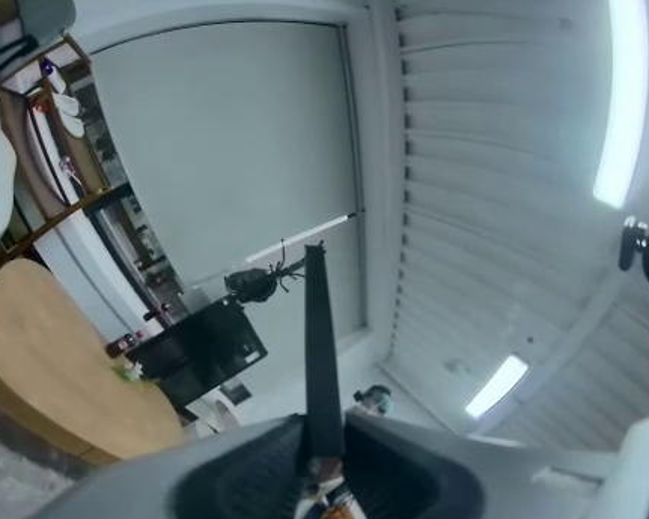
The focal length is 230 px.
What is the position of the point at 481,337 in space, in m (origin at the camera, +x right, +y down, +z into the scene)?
(1.597, 0.729, 1.943)

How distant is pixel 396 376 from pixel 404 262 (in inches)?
78.11

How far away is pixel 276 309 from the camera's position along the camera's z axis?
215.8cm

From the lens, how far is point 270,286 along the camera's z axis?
141.7cm

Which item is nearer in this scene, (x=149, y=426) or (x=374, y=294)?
(x=149, y=426)

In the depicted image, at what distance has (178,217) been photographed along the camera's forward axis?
138.1 cm

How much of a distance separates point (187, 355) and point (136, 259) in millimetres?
866

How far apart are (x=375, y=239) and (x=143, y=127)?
217.4 cm

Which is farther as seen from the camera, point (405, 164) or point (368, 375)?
point (368, 375)

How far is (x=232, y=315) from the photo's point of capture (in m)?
1.313

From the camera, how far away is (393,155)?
1949 mm

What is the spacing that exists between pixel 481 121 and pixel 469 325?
72.02 inches

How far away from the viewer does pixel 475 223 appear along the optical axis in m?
1.695

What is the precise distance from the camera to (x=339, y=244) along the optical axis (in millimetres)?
2358

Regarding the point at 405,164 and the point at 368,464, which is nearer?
the point at 368,464

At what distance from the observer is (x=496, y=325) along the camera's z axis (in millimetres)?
1773

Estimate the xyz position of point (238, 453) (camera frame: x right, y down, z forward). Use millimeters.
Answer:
(-29, 64, 55)

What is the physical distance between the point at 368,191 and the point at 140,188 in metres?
1.869

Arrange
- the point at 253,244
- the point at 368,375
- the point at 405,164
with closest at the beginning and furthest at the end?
the point at 253,244 < the point at 405,164 < the point at 368,375

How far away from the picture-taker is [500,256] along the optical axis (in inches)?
62.25

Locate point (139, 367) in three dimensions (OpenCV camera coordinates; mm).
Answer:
(-731, 395, 658)

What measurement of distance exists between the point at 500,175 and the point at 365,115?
1164 millimetres

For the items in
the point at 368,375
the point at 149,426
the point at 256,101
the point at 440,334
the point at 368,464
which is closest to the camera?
the point at 368,464
